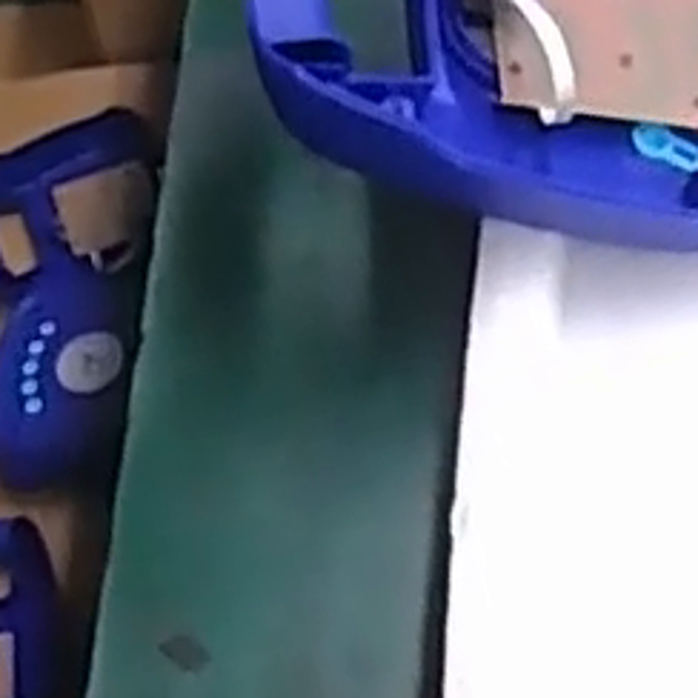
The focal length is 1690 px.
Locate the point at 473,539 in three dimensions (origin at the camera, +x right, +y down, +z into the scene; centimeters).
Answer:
(3.3, 5.0, 45.4)

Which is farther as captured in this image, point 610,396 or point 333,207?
point 333,207

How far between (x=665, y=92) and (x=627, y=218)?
0.054 m

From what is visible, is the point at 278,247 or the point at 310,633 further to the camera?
the point at 278,247

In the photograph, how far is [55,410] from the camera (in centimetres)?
121.7

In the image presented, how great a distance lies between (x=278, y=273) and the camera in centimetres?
54.7

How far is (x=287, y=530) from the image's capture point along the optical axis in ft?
1.636

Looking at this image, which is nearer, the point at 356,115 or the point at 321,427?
the point at 356,115

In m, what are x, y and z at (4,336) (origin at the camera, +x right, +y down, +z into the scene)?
(-0.263, -0.010, 1.281)

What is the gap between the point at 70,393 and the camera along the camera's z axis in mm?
1218

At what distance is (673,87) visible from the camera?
525 millimetres

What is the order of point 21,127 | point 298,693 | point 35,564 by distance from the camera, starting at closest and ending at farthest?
point 298,693, point 35,564, point 21,127

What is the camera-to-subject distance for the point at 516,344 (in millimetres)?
493

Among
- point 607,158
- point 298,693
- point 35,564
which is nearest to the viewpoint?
point 298,693

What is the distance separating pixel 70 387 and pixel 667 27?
75.9 centimetres

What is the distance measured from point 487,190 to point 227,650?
0.150 meters

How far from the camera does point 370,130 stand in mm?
472

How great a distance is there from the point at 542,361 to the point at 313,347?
3.05 inches

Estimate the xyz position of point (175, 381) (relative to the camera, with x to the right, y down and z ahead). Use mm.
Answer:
(-54, 10, 531)

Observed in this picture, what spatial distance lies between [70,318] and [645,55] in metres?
0.805

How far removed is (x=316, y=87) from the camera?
0.467 meters

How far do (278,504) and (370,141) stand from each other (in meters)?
0.112

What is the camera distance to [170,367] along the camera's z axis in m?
0.533
